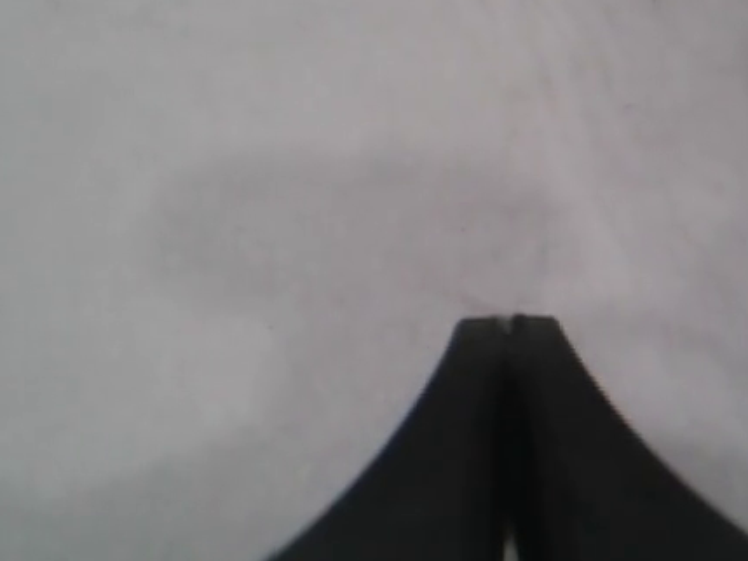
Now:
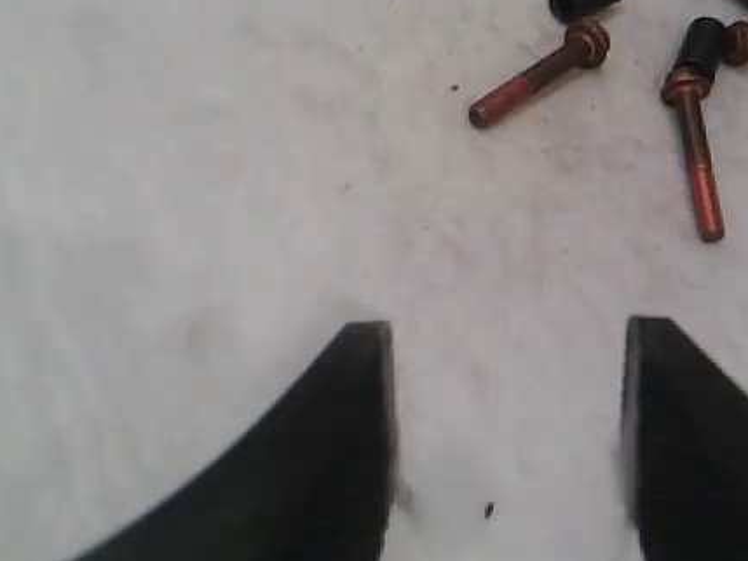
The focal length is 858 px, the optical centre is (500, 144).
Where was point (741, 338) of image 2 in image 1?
out of view
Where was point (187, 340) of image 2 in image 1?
[653, 3]
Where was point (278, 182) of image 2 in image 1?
out of view
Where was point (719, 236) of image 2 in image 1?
out of view
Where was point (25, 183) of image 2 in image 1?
out of view
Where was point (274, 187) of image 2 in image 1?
out of view
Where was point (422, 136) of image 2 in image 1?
out of view
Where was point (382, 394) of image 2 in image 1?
on the gripper
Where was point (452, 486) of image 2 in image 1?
out of view
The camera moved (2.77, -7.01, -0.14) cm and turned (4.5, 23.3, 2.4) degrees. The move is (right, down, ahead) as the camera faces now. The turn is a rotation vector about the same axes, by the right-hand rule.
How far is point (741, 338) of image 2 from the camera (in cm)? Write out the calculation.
In image 1: out of view, so can't triangulate
Depth ≈ 30.5 cm
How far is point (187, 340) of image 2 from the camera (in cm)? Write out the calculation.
In image 1: (653, 3)
Lens distortion: small
Without the rotation = (653, 3) rotated by (-4.5, -23.3, -2.4) degrees = (294, 72)
Parallax in y = 72 - 340 = -268 px
Pixels from centre = 72 - 144 = -72 px
Depth = (focal length · move down - pixels from centre · move ahead) / parallax = (858 · (-7.01) - (-72) · (-0.14)) / (-268) = (-6014.58 - 10.08) / (-268) = -6024.66 / (-268) = 22.5 cm
